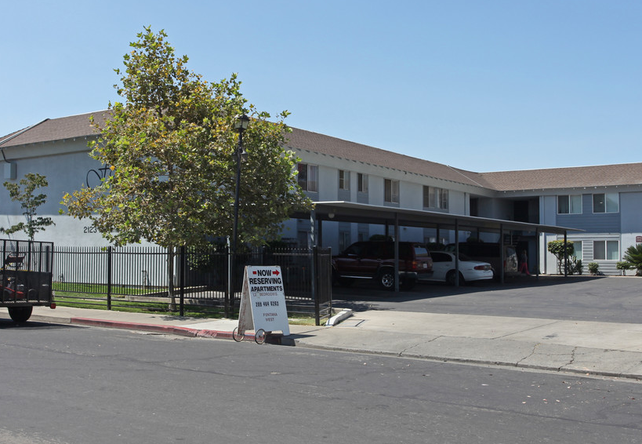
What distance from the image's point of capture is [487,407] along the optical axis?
7859 millimetres

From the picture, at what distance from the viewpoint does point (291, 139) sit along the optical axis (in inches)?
1366

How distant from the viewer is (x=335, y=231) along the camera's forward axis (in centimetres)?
3707

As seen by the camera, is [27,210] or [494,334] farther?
[27,210]

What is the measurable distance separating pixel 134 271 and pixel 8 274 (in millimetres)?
5998

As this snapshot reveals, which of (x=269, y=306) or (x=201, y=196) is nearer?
(x=269, y=306)

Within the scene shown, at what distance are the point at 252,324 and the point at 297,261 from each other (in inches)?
148

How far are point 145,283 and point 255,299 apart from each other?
8.81 metres

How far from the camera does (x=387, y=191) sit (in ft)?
134

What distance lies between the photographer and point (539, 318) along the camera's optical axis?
57.4 ft

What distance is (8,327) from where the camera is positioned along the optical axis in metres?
16.0

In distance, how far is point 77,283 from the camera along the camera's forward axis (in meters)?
22.9

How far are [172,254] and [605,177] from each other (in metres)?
35.3

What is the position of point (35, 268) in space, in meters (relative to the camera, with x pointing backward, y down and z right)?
(-20.81, 1.40, -8.59)

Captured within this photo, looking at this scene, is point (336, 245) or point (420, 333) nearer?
point (420, 333)

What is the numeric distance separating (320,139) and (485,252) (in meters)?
11.5

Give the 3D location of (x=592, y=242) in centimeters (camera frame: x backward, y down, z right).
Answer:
(-4440, 136, 1771)

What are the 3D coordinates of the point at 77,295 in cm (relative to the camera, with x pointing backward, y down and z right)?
(-2214, 235, -782)

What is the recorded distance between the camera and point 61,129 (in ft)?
107

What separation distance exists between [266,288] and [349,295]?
11.0 m

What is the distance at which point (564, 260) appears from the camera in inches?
1734

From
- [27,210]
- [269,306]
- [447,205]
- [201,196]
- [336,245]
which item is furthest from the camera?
[447,205]

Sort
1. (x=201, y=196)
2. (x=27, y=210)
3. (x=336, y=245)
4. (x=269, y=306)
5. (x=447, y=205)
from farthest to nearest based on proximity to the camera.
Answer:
(x=447, y=205) > (x=336, y=245) > (x=27, y=210) > (x=201, y=196) > (x=269, y=306)
